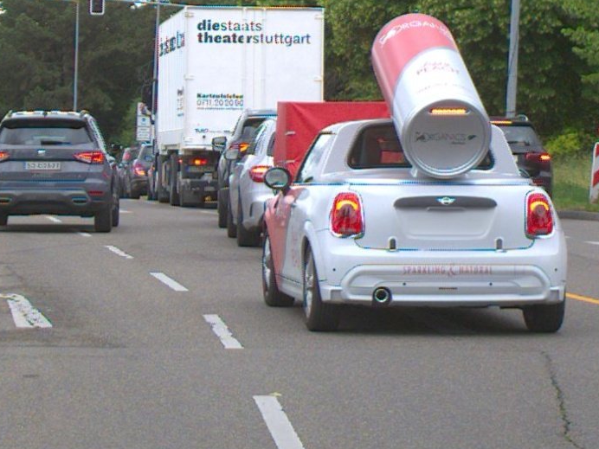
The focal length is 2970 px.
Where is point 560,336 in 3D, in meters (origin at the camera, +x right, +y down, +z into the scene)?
(1.69, 0.72, 19.42)

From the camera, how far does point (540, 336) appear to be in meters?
19.4

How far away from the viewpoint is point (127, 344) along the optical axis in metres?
18.1

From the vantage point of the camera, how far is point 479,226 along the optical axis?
19335 millimetres

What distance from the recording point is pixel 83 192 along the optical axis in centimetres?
3646

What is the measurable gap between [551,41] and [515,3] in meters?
1.26

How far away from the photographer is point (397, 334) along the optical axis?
19.7m

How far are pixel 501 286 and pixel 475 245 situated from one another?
0.31 m

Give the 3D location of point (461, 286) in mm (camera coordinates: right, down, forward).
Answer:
(1042, 395, 19172)

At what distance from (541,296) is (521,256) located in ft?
0.94

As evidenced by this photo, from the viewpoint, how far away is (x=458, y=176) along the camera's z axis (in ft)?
63.3

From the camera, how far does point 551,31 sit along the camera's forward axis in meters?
62.3

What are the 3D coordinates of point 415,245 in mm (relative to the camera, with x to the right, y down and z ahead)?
(747, 130, 19174)

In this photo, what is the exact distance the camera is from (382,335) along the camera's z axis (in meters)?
19.3

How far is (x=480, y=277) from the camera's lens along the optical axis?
19.2 metres
